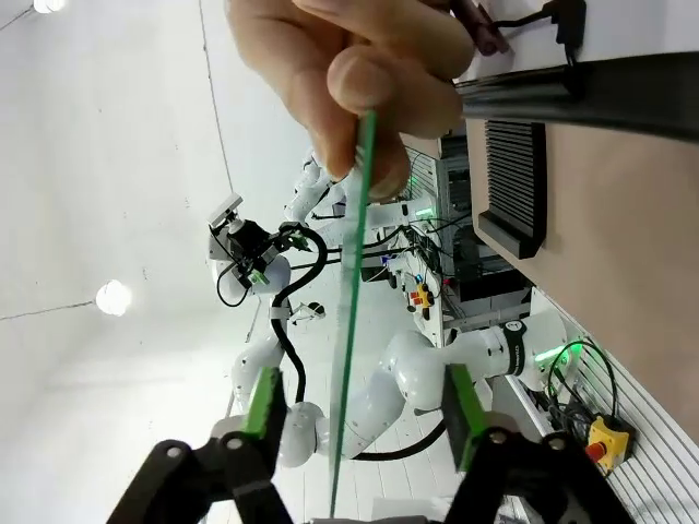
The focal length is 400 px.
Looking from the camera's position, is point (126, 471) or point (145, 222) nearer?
point (126, 471)

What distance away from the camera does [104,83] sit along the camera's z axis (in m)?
3.933

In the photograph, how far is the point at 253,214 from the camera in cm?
493.6

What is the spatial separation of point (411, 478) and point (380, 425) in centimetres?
223.3

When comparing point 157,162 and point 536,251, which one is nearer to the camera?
point 536,251

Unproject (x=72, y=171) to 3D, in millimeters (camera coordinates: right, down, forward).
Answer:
(-3765, -1335, 4271)

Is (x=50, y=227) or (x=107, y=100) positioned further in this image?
(x=50, y=227)

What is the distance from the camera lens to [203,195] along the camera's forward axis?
4.749 metres

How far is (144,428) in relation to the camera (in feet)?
10.755

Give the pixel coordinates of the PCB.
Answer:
(352,329)

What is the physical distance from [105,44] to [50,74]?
955 millimetres

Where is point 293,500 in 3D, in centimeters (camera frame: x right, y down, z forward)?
(-42.6, 170.6, 255.4)

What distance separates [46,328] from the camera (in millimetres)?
4293

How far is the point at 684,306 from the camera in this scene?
0.952 ft

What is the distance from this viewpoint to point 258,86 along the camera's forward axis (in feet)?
14.212

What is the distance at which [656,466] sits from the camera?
1.527 feet

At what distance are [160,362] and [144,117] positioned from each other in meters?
3.057

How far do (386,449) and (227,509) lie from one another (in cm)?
132.7
